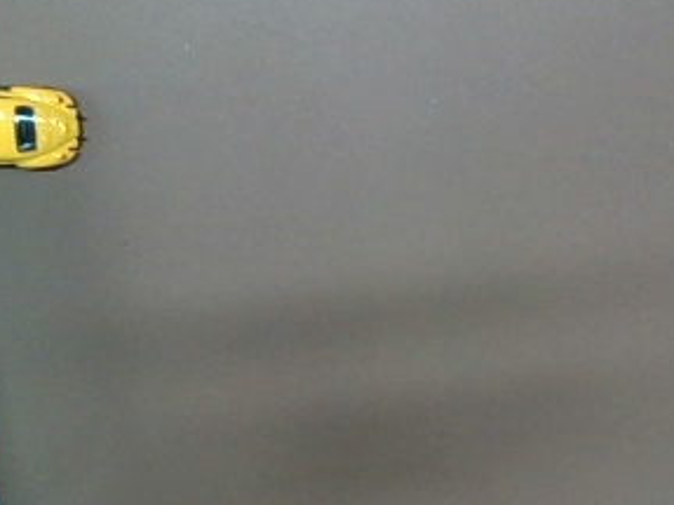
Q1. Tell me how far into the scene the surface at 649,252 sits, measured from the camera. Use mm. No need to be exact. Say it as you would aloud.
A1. Five hundred fifty-one millimetres

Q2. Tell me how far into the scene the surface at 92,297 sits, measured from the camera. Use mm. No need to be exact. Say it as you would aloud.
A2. Five hundred eighty millimetres

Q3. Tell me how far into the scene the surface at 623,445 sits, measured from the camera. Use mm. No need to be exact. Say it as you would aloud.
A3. Five hundred seventy-seven millimetres

